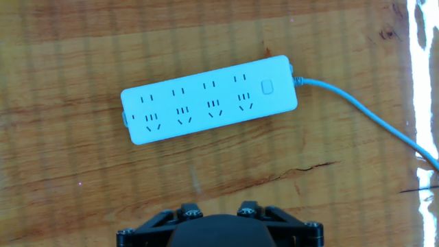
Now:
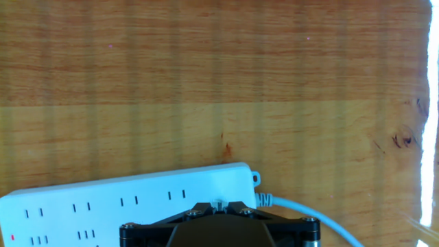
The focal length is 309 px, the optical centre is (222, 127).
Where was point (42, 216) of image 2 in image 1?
[152, 100]
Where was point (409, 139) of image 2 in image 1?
[390, 33]
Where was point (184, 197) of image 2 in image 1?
[245, 79]
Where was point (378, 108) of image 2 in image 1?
[367, 13]
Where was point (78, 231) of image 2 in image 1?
[177, 108]
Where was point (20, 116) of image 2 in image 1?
[125, 41]
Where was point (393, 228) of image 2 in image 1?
[388, 97]
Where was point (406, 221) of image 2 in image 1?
[396, 91]
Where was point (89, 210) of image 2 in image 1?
[183, 94]
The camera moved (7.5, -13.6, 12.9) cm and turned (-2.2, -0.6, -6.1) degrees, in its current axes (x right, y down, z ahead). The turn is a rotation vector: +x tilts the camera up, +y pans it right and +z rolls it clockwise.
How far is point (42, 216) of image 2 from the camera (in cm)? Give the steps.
Match in image 1: (152, 100)
Lens distortion: small
Corrected for the turn = (152, 100) rotated by (2.2, 0.6, 6.1) degrees = (159, 81)
Parallax in y = 81 - 216 = -135 px
Pixels from centre = 81 - 127 = -46 px
Depth = (focal length * move down - pixels from centre * move ahead) / parallax = (309 * (-13.6) - (-46) * 12.9) / (-135) = (-4202.4 - (-593.4)) / (-135) = -3609 / (-135) = 26.7 cm
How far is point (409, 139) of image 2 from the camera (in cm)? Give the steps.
Match in image 1: (390, 33)
Lens distortion: small
Corrected for the turn = (390, 33) rotated by (2.2, 0.6, 6.1) degrees = (406, 38)
Parallax in y = 38 - 139 = -101 px
Pixels from centre = 38 - 127 = -89 px
Depth = (focal length * move down - pixels from centre * move ahead) / parallax = (309 * (-13.6) - (-89) * 12.9) / (-101) = (-4202.4 - (-1148.1)) / (-101) = -3054.3 / (-101) = 30.2 cm
